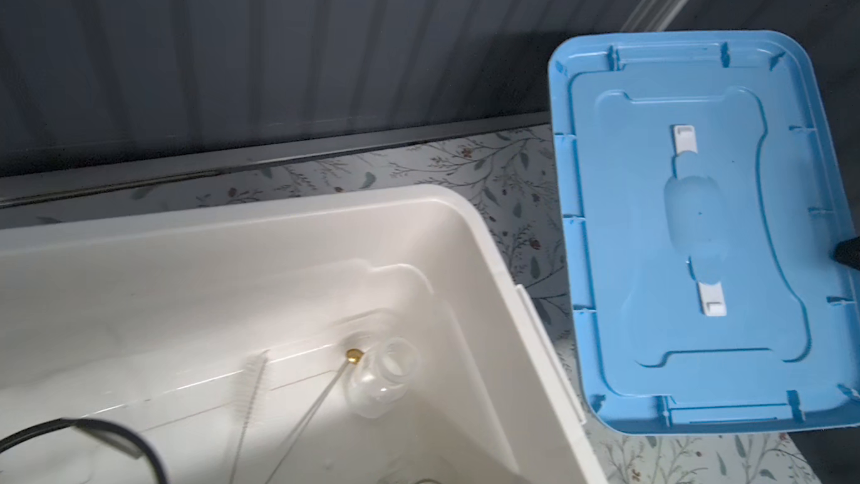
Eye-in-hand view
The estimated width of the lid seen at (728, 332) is 25.3 cm.
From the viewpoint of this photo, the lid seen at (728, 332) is 35.2 cm away.
